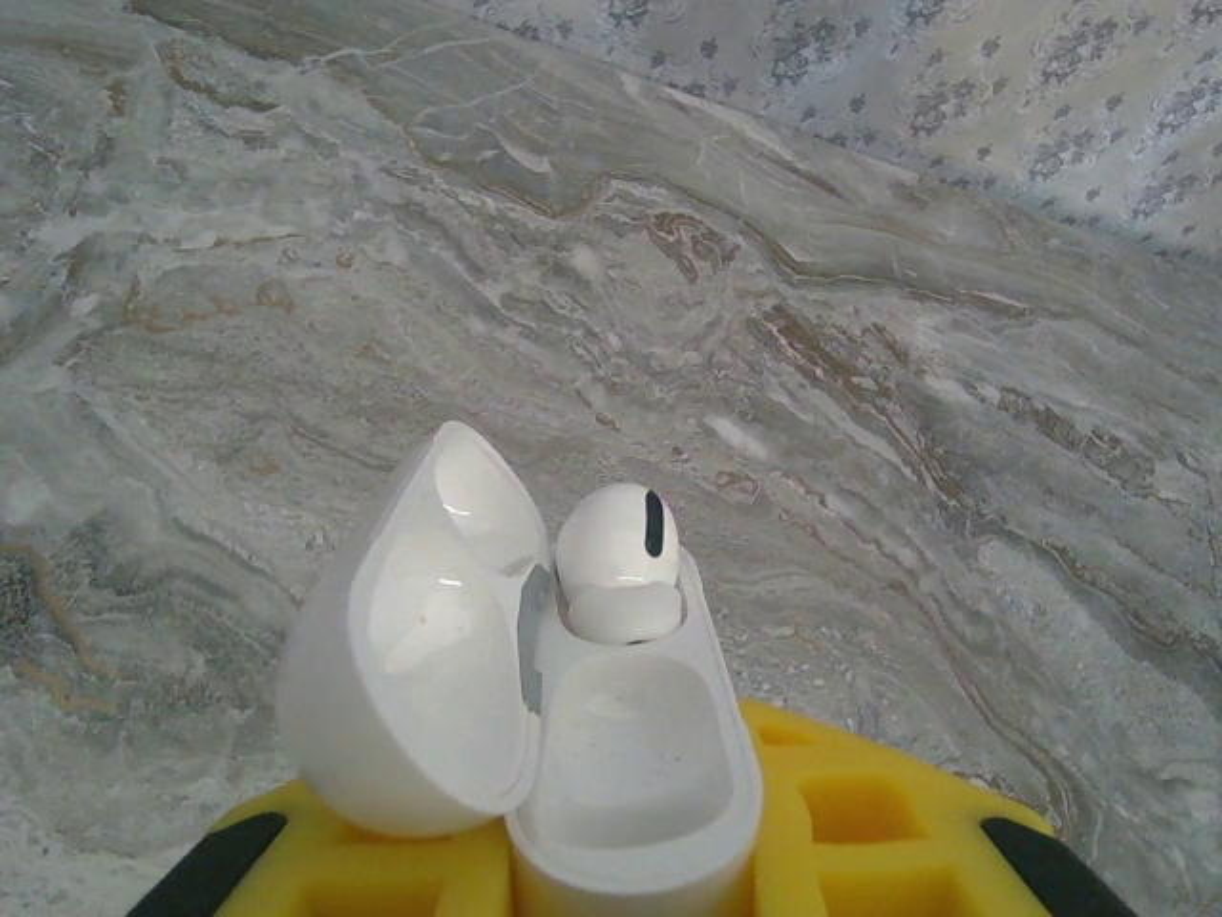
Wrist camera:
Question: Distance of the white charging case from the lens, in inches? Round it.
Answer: 2 in.

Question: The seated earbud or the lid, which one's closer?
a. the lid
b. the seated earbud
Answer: a. the lid

